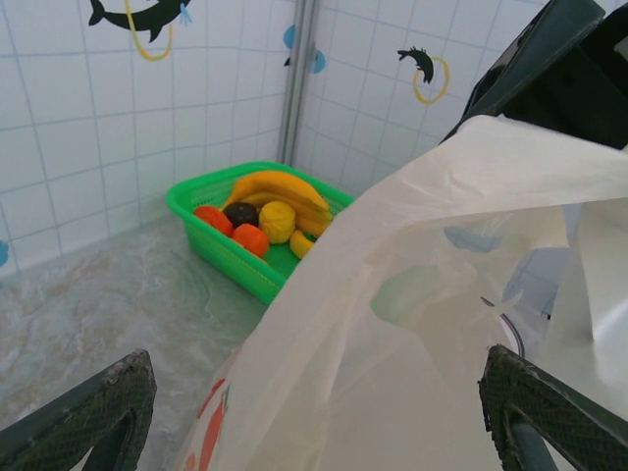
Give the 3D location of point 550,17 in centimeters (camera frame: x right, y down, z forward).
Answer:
(9.4, -8.7, 15.0)

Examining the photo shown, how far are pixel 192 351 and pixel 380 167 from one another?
543mm

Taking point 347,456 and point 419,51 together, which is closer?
point 347,456

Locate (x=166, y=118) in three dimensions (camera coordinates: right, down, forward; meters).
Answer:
(-0.250, -0.203, 0.652)

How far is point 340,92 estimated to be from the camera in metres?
0.818

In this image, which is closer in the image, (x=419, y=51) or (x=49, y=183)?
(x=49, y=183)

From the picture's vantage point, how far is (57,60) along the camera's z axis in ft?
1.597

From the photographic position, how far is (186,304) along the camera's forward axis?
1.778 ft

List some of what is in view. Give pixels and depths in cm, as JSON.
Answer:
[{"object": "green basket", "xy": [183, 204], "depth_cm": 61.0}]

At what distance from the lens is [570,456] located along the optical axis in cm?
6.4

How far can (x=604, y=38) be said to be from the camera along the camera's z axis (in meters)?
0.169

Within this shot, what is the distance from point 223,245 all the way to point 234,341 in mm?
128

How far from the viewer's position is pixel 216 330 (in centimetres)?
51.4

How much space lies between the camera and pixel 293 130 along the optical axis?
905 millimetres

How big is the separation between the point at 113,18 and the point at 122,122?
0.470ft

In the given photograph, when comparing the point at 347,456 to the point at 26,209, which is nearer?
the point at 347,456

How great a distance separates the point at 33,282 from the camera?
530mm

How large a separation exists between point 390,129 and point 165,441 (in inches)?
25.98
